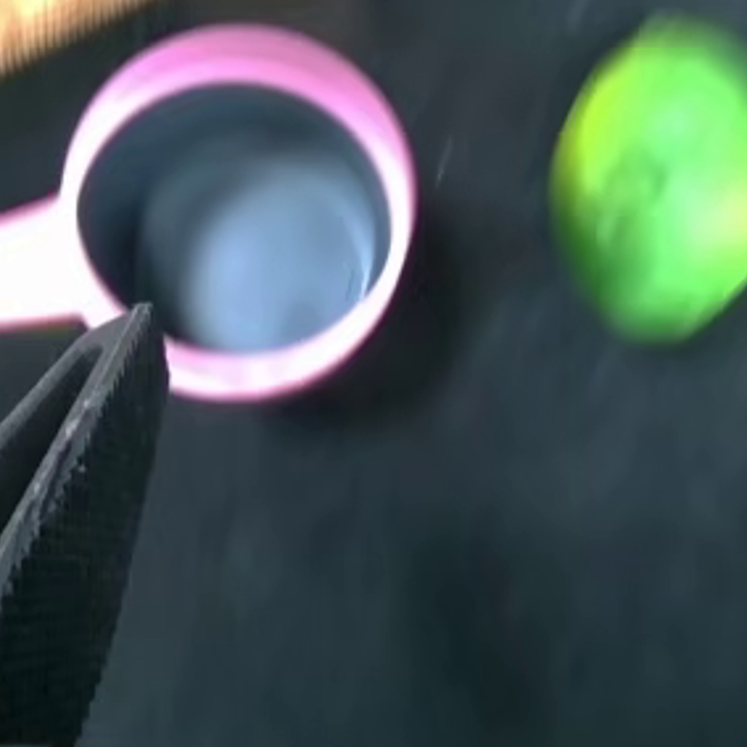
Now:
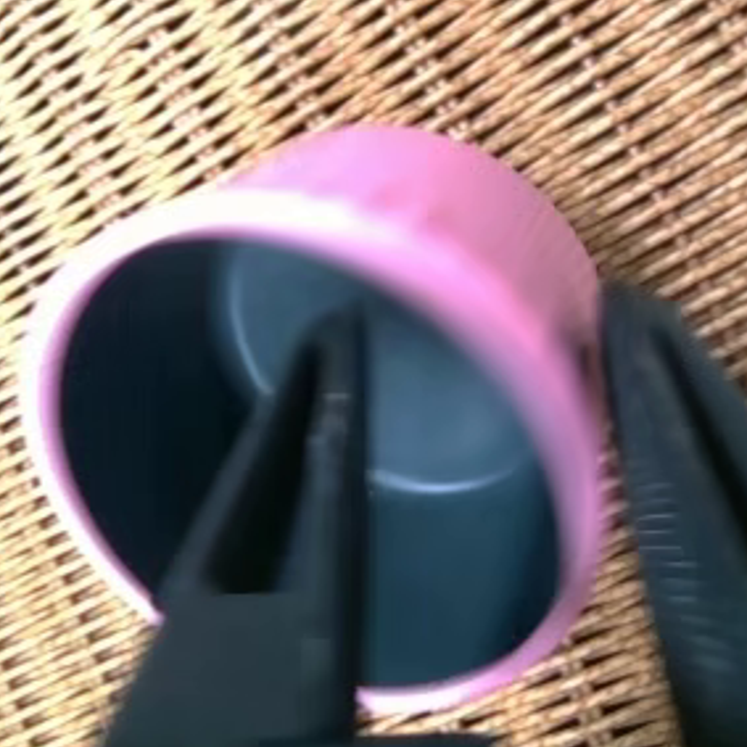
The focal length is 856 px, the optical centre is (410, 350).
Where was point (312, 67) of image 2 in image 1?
out of view
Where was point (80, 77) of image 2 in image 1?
out of view
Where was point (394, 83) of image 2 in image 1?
out of view
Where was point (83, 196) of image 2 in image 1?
out of view
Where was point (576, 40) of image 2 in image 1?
out of view
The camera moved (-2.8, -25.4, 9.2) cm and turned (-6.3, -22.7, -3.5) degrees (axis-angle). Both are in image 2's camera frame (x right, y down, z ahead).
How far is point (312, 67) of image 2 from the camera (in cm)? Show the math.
Same point in image 1: out of view, so can't triangulate
Depth ≈ 19.3 cm
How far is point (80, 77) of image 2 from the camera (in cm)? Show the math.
Same point in image 1: out of view, so can't triangulate
Depth ≈ 20.7 cm
